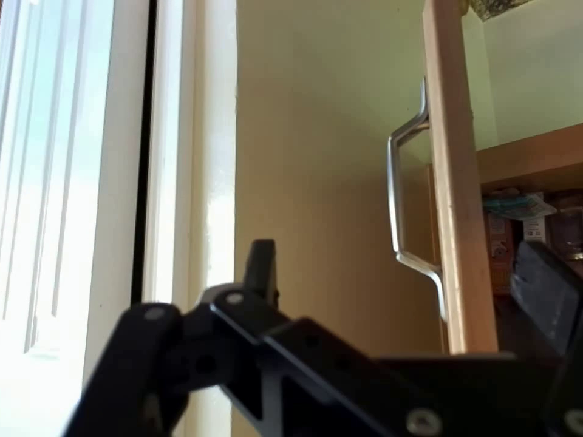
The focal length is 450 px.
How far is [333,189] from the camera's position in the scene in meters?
0.41

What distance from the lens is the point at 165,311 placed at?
0.11 meters

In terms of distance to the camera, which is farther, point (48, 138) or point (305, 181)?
point (48, 138)

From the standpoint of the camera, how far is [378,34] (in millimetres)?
531

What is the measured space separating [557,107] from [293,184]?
61.5cm

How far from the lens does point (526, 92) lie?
2.583ft

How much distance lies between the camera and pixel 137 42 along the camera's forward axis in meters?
0.44

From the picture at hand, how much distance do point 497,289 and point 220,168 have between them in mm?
433

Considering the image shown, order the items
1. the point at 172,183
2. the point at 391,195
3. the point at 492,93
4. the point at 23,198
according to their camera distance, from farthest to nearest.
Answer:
the point at 492,93
the point at 23,198
the point at 172,183
the point at 391,195

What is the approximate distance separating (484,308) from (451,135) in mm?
79

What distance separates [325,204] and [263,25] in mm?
163

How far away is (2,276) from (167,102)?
43.8 cm

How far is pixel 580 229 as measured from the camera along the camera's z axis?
0.55 metres

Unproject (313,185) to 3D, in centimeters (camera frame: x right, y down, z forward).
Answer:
(1.9, -2.9, 39.3)

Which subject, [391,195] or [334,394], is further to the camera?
[391,195]

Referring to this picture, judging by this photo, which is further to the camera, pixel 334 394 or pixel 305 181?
pixel 305 181

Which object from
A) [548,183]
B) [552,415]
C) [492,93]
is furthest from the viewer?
[492,93]

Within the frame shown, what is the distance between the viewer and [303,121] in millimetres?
399

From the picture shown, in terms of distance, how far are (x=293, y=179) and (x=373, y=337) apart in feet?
0.55

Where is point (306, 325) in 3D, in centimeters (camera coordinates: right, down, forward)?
(0.3, 2.3, 9.7)

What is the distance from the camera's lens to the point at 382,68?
0.53m

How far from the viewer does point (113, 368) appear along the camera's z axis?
0.09m

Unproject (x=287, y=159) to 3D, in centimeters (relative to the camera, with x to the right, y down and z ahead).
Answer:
(-0.3, -4.9, 37.5)
